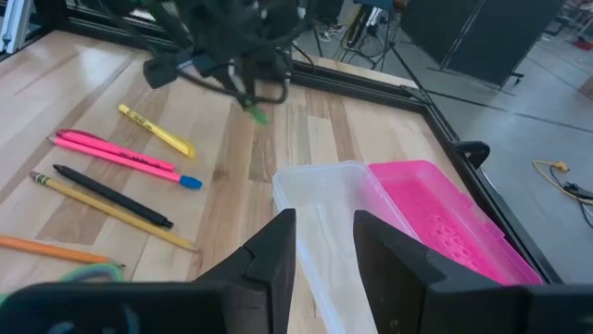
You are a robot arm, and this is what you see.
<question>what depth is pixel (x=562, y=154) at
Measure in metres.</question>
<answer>Estimated at 2.796 m.</answer>
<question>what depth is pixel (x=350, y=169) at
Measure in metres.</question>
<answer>Estimated at 0.392 m.</answer>
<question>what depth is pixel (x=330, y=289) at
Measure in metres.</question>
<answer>Estimated at 0.295 m.</answer>
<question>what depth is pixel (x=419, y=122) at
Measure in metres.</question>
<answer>Estimated at 0.621 m.</answer>
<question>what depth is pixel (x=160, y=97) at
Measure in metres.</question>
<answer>Estimated at 0.457 m.</answer>
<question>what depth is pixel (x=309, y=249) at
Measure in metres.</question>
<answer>Estimated at 0.325 m.</answer>
